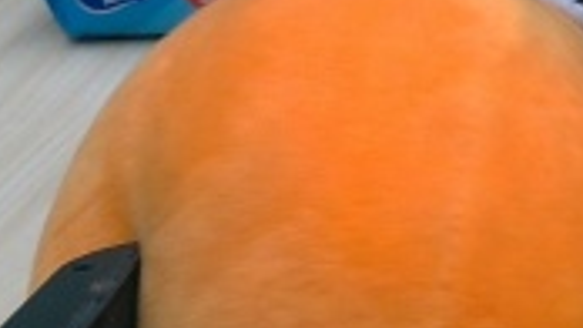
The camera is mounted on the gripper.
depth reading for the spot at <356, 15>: 0.102m
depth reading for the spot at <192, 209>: 0.085m
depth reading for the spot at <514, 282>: 0.068m
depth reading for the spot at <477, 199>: 0.071m
